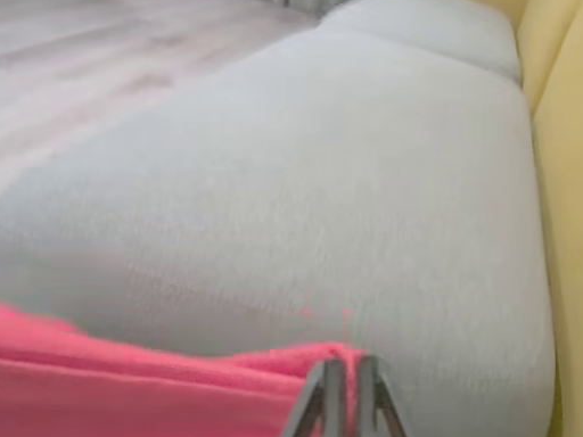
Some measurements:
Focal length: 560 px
Tell me the distance from the viewpoint to the pale cushion near (320, 183). (in centimetres) Roughly is fine. If it isn't there, say 'unknown'.
60 cm
Tell me how far it is between the surface at (31, 50) and the surface at (581, 97). (in centimetres) Roughly is fine.
177 cm
I want to know how far the surface at (199, 186) is from the camera. (in centimetres) Roughly is fine.
56 cm
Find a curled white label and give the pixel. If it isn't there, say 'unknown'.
unknown
